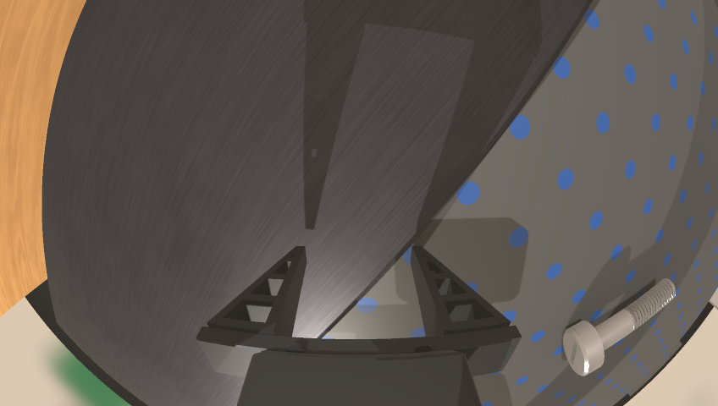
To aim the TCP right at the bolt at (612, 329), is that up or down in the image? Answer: down
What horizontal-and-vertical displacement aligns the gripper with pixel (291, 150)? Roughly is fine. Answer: 3 centimeters left and 5 centimeters up
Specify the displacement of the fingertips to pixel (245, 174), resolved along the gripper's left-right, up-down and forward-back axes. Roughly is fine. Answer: 5 centimeters left, 4 centimeters up and 1 centimeter forward
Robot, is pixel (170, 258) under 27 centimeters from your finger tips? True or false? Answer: true
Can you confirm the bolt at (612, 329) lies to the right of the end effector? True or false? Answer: true
